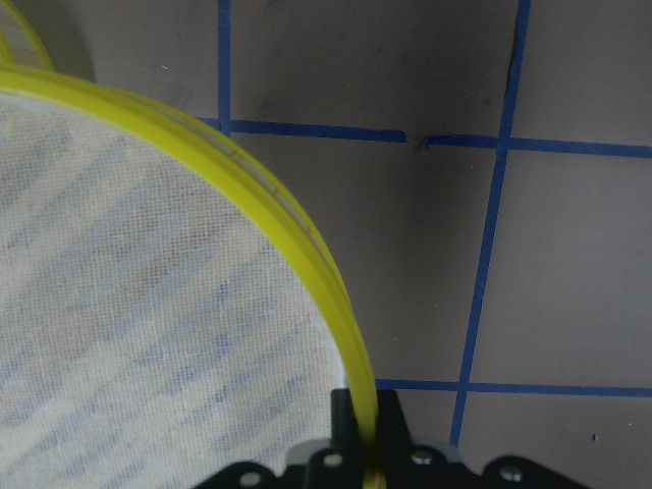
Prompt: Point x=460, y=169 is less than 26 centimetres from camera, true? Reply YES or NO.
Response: NO

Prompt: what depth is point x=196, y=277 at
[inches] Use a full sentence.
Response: The camera sees point x=196, y=277 at a depth of 6.0 inches.

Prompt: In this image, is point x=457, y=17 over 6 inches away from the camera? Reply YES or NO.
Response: YES

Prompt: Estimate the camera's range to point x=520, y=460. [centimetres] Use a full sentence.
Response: The camera sees point x=520, y=460 at a depth of 10.6 centimetres.

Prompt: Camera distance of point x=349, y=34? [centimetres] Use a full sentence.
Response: Seen from the camera, point x=349, y=34 lies at a depth of 37.4 centimetres.

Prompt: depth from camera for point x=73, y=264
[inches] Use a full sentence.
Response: The depth of point x=73, y=264 is 5.9 inches.

